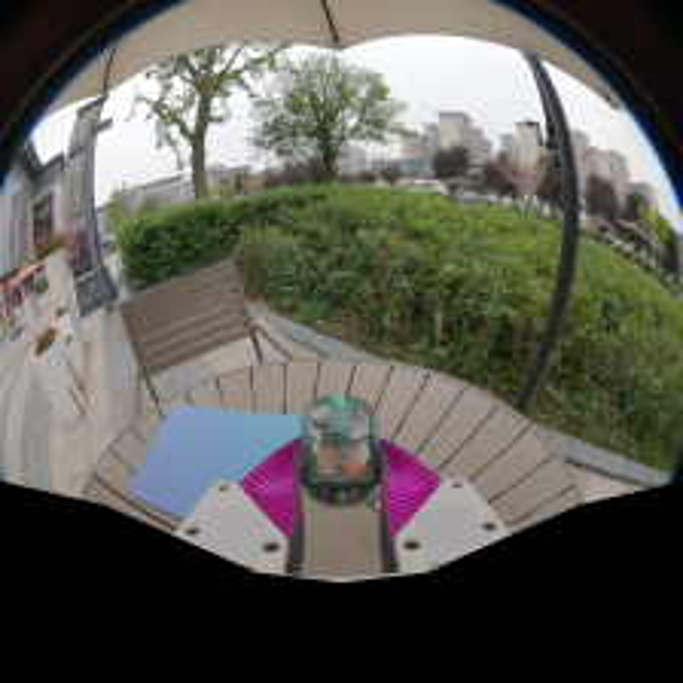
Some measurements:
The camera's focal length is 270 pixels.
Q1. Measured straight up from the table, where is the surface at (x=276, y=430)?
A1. roughly 0 inches

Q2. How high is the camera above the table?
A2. roughly 13 inches

